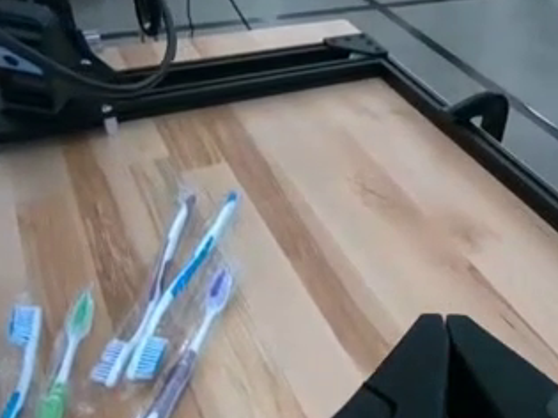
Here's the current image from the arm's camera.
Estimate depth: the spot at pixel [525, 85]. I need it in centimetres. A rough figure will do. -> 260 cm.
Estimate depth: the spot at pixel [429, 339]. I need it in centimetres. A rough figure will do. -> The camera is 9 cm from the spot at pixel [429, 339].
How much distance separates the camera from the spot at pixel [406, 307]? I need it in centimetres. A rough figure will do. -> It's about 41 cm away.
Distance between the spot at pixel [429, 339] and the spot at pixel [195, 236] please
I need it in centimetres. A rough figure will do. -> 39 cm
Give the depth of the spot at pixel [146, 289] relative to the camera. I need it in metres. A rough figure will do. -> The spot at pixel [146, 289] sits about 0.43 m away.
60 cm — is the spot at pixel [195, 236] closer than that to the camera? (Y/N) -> Y
